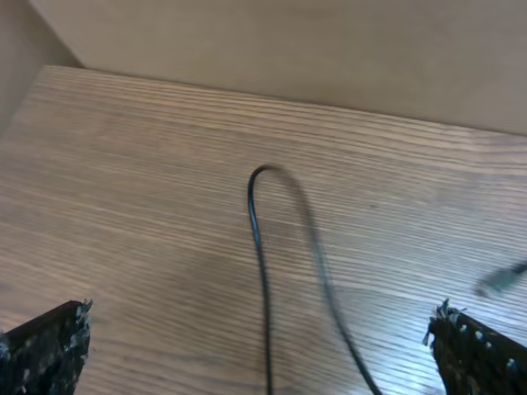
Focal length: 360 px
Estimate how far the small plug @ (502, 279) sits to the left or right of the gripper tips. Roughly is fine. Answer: Close to 19 cm to the right.
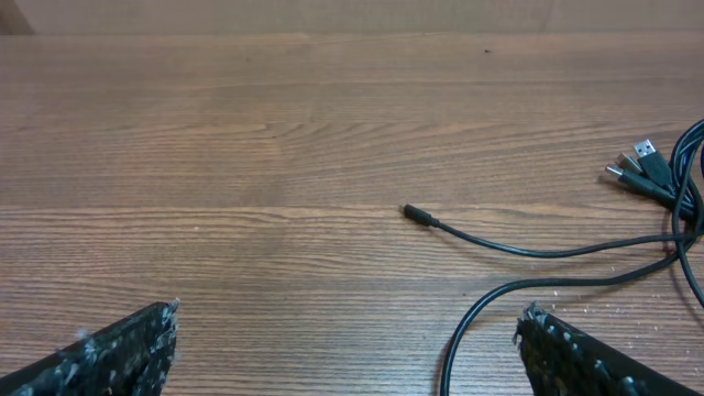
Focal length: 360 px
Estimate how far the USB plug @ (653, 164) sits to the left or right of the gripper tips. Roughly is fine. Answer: Close to 26 cm to the right.
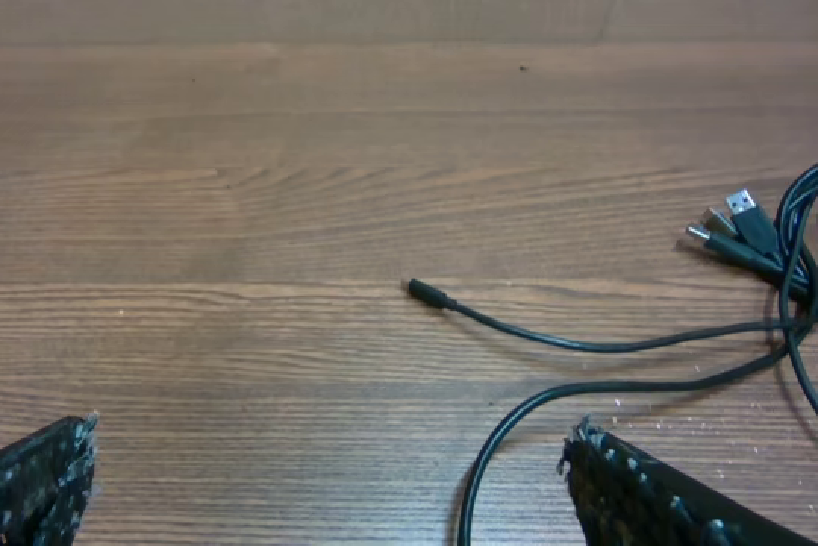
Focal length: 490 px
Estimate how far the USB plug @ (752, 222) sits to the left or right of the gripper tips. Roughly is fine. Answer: Close to 26 cm to the right.
